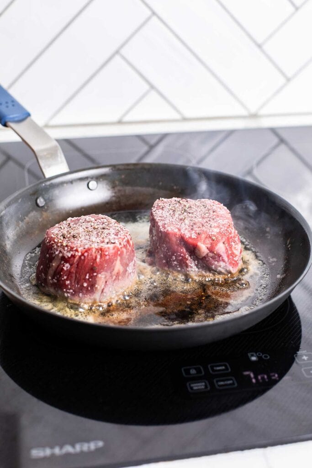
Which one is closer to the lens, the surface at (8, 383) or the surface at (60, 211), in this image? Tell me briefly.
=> the surface at (8, 383)
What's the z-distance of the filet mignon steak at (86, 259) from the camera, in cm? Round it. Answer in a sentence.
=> The filet mignon steak at (86, 259) sits about 56 cm away.
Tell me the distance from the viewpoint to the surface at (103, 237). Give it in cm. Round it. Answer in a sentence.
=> Its depth is about 58 cm.
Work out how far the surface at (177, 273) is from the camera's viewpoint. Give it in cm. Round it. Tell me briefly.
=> Estimated at 61 cm.
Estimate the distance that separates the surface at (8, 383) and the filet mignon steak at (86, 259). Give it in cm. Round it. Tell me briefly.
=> Just about 12 cm.
